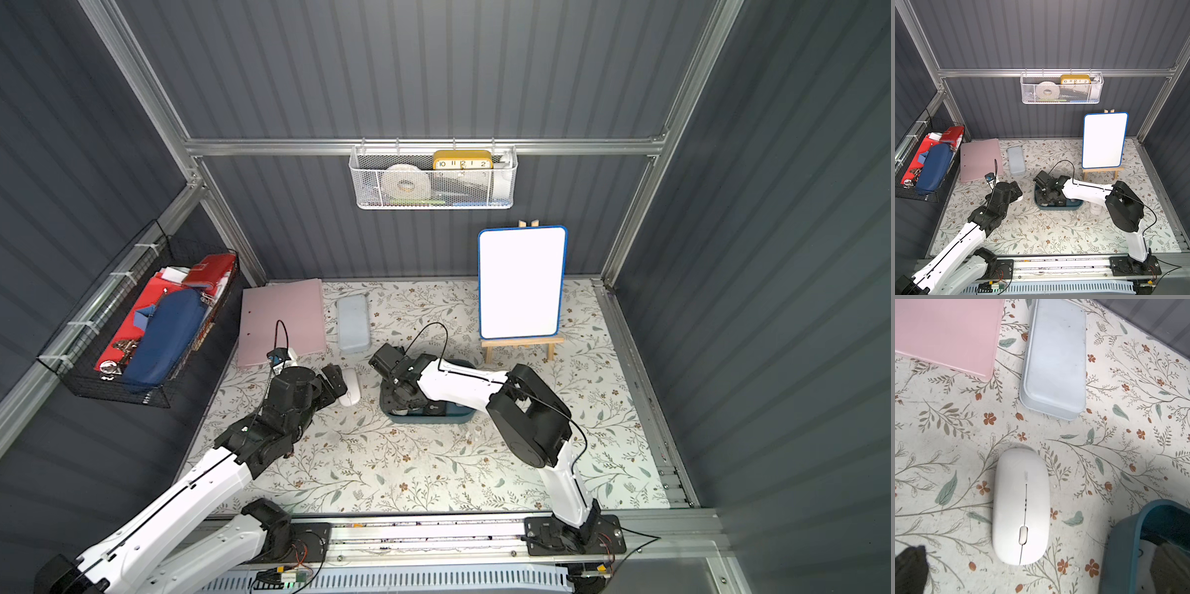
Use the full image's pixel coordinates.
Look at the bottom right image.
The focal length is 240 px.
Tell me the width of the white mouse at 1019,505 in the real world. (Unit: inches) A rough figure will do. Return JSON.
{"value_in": 2}
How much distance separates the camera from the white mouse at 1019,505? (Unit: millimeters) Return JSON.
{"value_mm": 236}
